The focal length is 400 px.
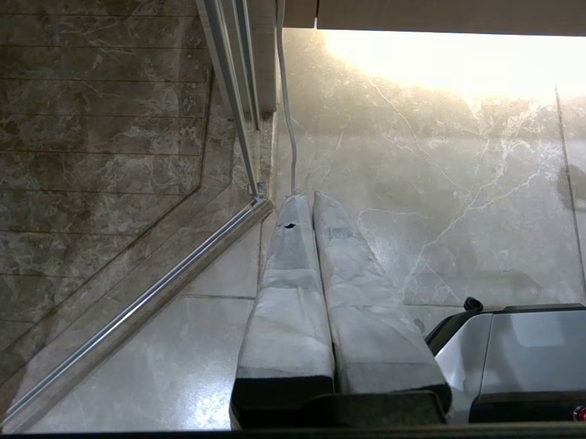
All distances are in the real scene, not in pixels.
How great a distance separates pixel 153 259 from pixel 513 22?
674 mm

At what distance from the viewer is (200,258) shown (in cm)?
68.5

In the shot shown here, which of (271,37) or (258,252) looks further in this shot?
(258,252)

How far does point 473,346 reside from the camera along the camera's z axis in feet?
1.514

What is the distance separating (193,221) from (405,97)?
0.487 metres

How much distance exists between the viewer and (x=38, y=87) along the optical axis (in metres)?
0.789

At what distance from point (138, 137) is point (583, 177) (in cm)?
85.6

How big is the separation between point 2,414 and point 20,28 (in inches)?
30.04

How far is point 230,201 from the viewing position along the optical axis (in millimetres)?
715

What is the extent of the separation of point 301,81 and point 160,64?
291mm

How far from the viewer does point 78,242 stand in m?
0.693

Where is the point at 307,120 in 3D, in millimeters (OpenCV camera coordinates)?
(27, -197, 798)

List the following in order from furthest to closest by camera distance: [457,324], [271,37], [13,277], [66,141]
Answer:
[66,141] → [13,277] → [271,37] → [457,324]

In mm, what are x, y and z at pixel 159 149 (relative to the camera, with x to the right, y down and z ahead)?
(-258, -136, 759)

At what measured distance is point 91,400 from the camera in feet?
2.117

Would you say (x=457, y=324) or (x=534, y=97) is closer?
(x=457, y=324)

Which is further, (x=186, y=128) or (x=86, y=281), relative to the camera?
(x=186, y=128)

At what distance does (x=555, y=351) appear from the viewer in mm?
462

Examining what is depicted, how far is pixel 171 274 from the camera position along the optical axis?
2.208ft

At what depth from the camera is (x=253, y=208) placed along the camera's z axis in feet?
2.308

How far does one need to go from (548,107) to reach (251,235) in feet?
2.121

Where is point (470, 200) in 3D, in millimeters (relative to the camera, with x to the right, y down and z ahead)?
(333, -36, 764)

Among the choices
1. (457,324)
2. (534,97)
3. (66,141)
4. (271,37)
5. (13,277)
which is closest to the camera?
(457,324)
